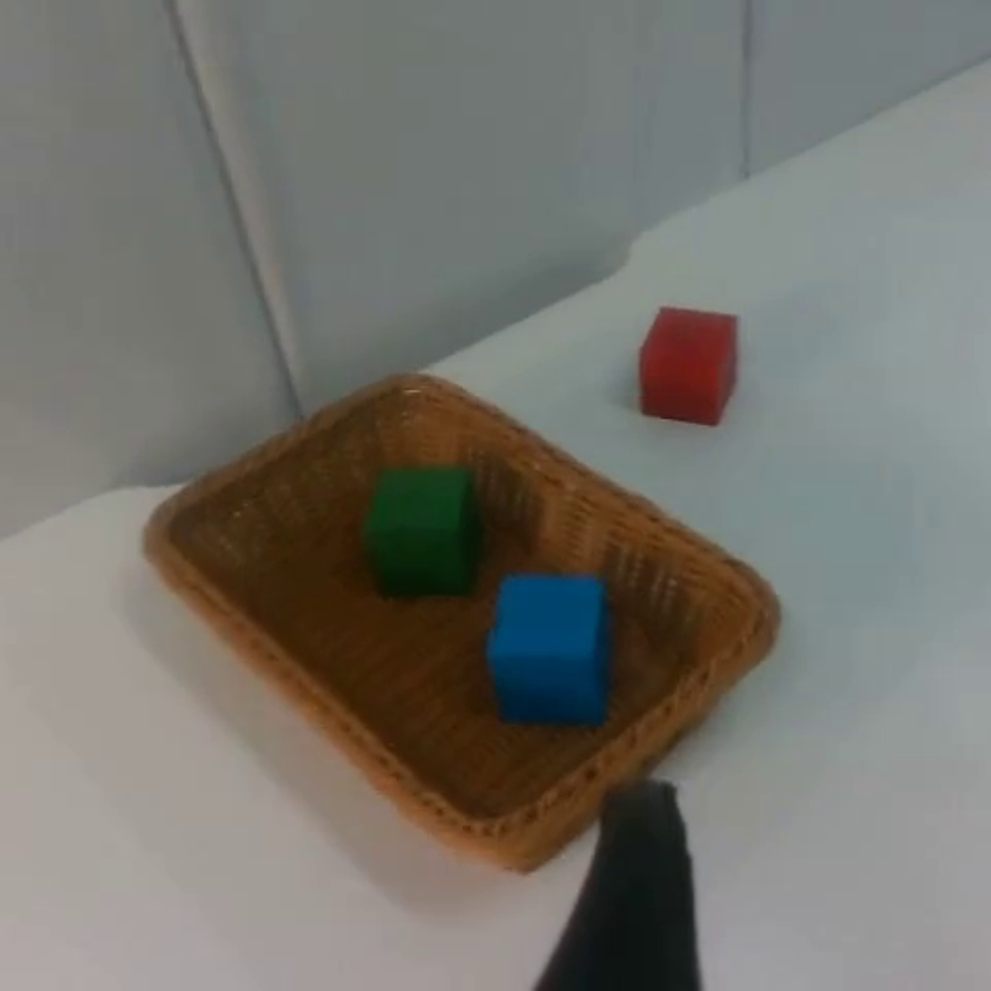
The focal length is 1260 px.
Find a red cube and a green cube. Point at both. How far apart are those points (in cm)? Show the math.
Red cube: at (690, 352), depth ≈ 74.3 cm
Green cube: at (426, 527), depth ≈ 63.4 cm
Difference across the image ≈ 17.8 cm
Depth difference = 74.3 - 63.4 = 10.9 cm
Distance = sqrt(difference across the image^2 + depth difference^2) = sqrt(17.8^2 + 10.9^2) = 20.9 cm
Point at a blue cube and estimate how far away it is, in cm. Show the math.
Location: (550, 645)
Edge pixels: (546, 724), (551, 577)
Size in the image = sqrt((551 - 546)^2 + (724 - 577)^2) = 147 px
Actual size ≈ 6.9 cm
Depth = focal length * actual size / size in the image = 1260 * 6.9 / 147 = 59.1 cm
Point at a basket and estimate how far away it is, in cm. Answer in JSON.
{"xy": [261, 546], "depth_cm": 69.3}
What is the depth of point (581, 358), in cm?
83.2
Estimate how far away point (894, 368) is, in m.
0.793
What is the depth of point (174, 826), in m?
0.590
